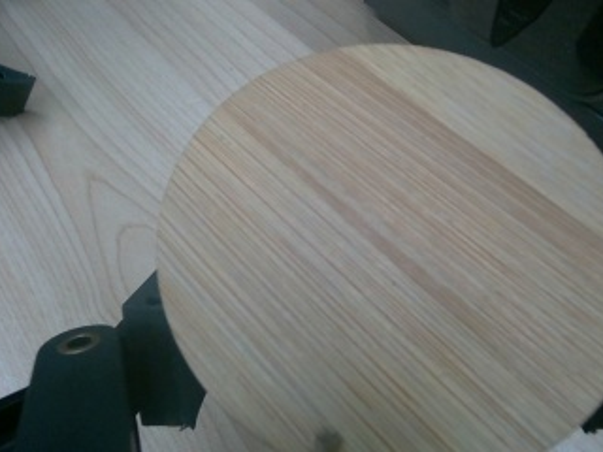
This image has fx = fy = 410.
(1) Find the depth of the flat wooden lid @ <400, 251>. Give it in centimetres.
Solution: The depth is 6.0 cm.
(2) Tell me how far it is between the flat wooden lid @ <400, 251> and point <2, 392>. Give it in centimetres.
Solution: 13.5 cm
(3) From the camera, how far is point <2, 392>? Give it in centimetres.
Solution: Maybe 13.1 cm.
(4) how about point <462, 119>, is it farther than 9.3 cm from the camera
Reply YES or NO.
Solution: NO.
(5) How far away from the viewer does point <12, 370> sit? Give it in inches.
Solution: Estimated at 5.3 in.
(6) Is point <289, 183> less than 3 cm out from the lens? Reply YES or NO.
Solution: NO.
